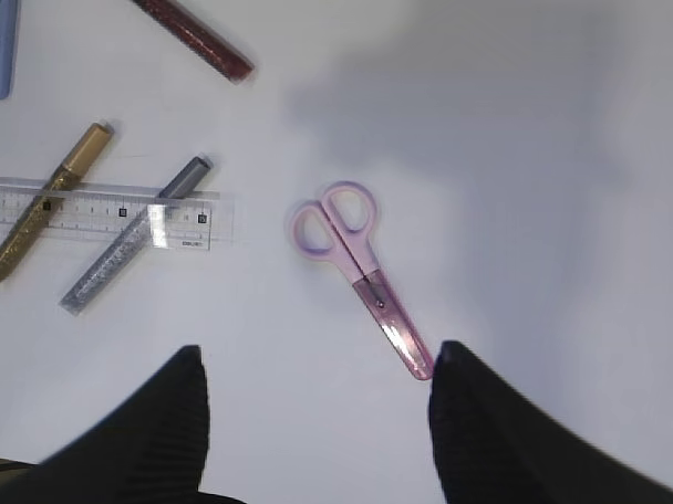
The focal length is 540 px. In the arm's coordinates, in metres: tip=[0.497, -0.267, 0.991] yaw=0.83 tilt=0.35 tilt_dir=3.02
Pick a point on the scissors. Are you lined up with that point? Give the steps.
Scissors: at (349, 251)
Going straight down, the gripper lands at: (379, 239)
Offset right in the image ≈ -0.017 m
Offset up in the image ≈ -0.008 m
Image right, in the arm's axes = (cos(yaw), sin(yaw)) = (cos(0.83), sin(0.83)) = (0.675, 0.738)
Image up, in the arm's axes = (-sin(yaw), cos(yaw)) = (-0.738, 0.675)
Move = offset right × image right + offset up × image up = -0.017 × (0.675, 0.738) + (-0.008) × (-0.738, 0.675) = (-0.006, -0.018) m
Goal = tip + move = (0.497, -0.267) + (-0.006, -0.018) = (0.491, -0.285) m
Distance to move = √((-0.006)² + (-0.018)²) = 0.019 m
Lined up (within 0.02 m)? 0.019 < 0.02, so yes
